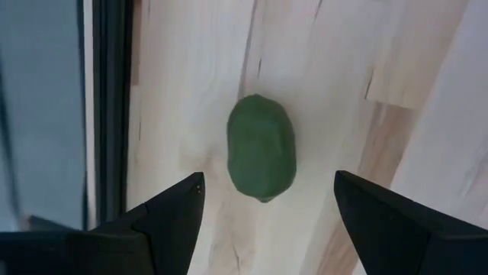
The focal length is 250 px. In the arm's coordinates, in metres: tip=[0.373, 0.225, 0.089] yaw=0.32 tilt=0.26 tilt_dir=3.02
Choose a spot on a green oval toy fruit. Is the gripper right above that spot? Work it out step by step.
Green oval toy fruit: at (261, 147)
Spot straight below the gripper: (281, 152)
Error right in the image: about -0.013 m
Error up in the image: about 0.003 m
Image right, in the arm's axes = (cos(yaw), sin(yaw)) = (cos(0.32), sin(0.32)) = (0.949, 0.315)
Image up, in the arm's axes = (-sin(yaw), cos(yaw)) = (-0.315, 0.949)
Move = error right * image right + error up * image up = -0.013 * (0.949, 0.315) + 0.003 * (-0.315, 0.949) = (-0.013, -0.001) m
Target = tip + move = (0.373, 0.225) + (-0.013, -0.001) = (0.360, 0.224) m
Distance to move = sqrt((-0.013)^2 + (-0.001)^2) = 0.013 m
Lined up (within 0.02 m)? 0.013 < 0.02, so yes
